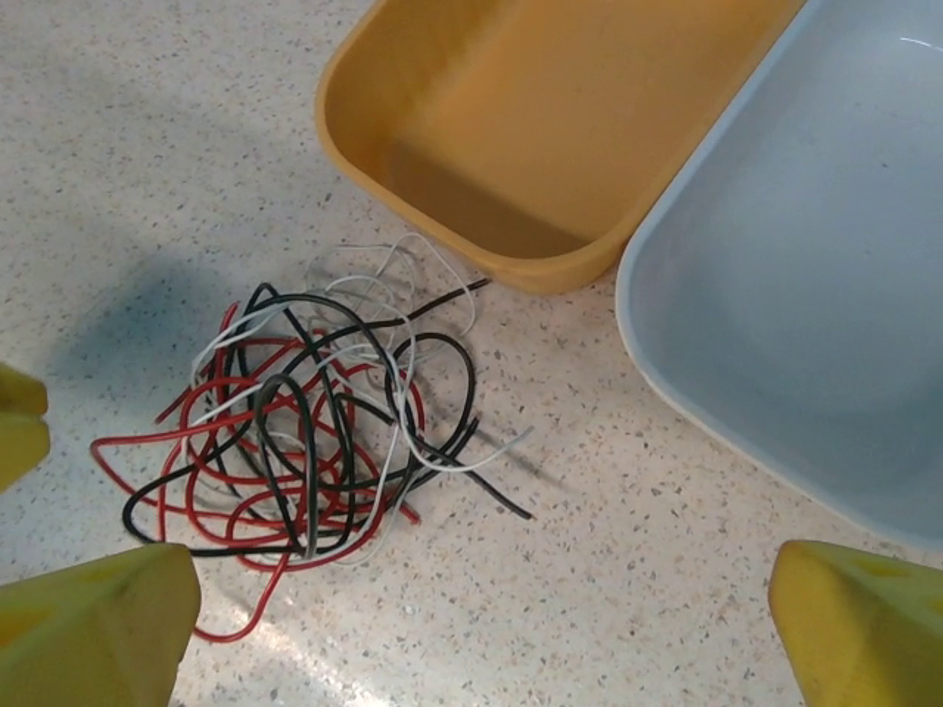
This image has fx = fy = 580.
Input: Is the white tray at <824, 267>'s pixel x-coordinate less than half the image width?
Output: no
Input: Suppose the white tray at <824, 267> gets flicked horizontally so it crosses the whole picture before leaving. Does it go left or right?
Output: left
